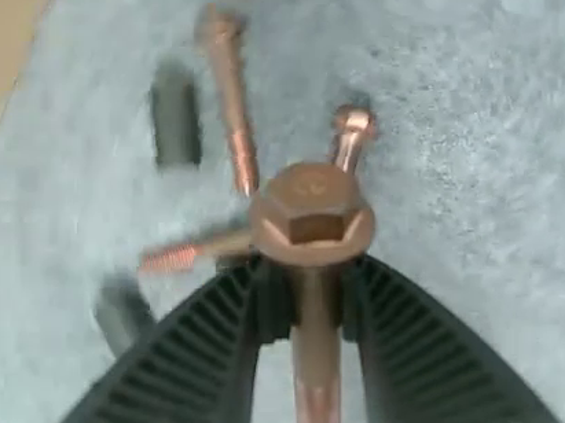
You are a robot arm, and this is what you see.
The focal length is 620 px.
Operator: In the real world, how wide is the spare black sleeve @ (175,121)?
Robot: 1.8 cm
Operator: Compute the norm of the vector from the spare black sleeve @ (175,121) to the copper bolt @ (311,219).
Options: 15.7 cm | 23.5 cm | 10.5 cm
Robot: 15.7 cm
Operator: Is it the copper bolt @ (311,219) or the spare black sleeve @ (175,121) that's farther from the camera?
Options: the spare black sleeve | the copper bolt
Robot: the spare black sleeve
